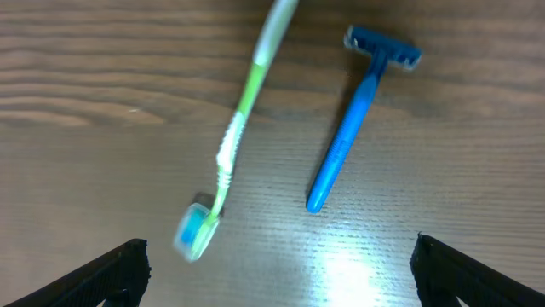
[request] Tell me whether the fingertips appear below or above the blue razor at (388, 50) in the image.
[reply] below
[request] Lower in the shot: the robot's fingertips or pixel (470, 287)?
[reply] pixel (470, 287)
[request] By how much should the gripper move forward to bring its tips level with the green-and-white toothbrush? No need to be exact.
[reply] ~0.08 metres
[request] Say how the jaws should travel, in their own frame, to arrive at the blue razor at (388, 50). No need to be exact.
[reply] 0.06 metres right, 0.06 metres up, 0.09 metres forward
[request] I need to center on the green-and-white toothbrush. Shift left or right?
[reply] left
